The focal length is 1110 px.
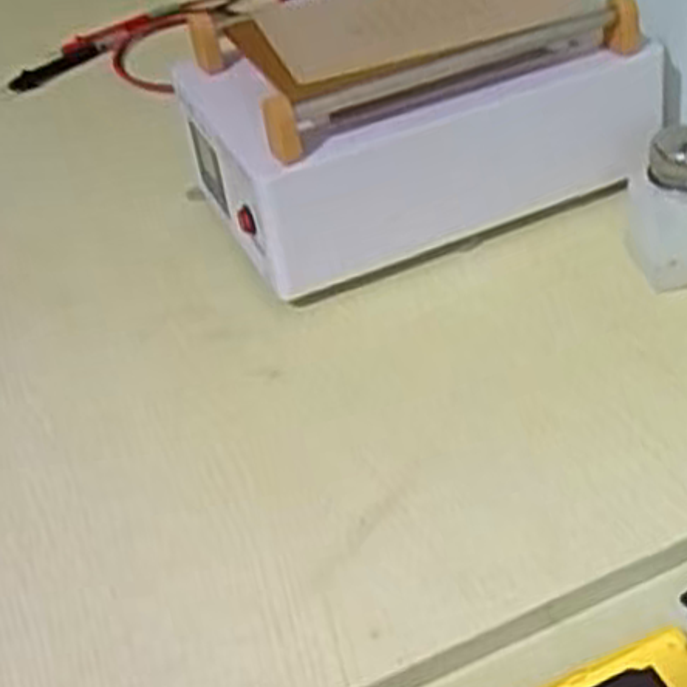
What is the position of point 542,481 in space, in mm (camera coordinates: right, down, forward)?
(94, 66, 519)

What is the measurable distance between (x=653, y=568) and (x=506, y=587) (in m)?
0.067

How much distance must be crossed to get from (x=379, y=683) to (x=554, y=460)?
0.145m

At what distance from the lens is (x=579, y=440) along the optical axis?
1.754ft

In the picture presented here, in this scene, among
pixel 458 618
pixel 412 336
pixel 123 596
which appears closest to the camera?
pixel 458 618

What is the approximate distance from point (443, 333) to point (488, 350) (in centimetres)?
2.8

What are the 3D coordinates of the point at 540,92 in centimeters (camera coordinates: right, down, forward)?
(11.2, -14.2, 63.5)

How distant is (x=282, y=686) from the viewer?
450 mm

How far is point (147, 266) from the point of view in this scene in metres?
0.724

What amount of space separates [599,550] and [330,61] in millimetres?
377

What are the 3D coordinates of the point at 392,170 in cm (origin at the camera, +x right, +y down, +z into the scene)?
(2.7, -9.3, 61.6)

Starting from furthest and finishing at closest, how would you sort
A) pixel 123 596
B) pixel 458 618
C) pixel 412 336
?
1. pixel 412 336
2. pixel 123 596
3. pixel 458 618

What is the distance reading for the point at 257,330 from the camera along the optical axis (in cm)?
64.8

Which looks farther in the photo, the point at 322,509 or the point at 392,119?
the point at 392,119

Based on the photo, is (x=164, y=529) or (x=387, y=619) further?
(x=164, y=529)

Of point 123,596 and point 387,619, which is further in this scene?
point 123,596

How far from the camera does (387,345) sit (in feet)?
2.022

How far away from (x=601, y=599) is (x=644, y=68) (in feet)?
1.048

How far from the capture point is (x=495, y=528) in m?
0.497

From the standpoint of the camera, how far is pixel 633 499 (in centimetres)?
49.7

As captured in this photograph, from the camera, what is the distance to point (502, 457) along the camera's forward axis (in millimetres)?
543

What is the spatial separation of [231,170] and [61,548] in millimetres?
230

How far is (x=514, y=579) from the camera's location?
18.57 inches
